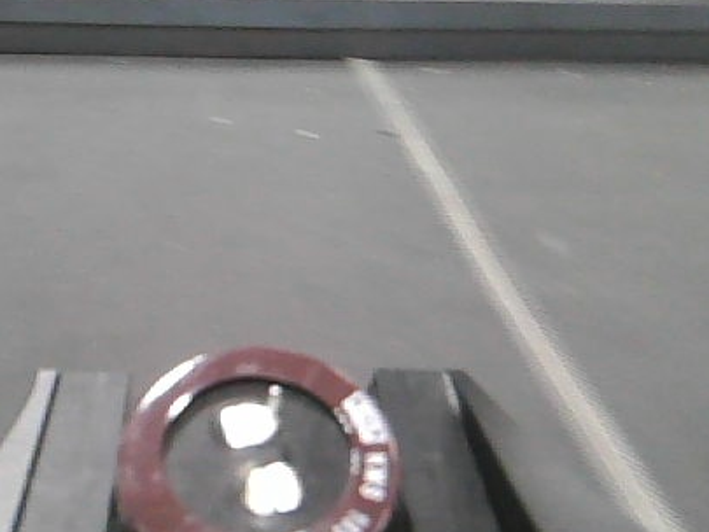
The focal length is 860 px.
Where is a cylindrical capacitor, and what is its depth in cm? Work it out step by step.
Pixel: (259, 473)
Edge pixels: (118, 497), (396, 497)
Span in pixels = 396 - 118 = 278 px
Physical span ~ 2.9 cm
Distance from the camera = focal length * physical span / span in pixels = 860 * 2.9 / 278 = 9.0 cm
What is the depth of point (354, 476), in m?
0.093
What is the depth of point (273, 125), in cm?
90.0
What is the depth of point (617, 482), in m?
0.522
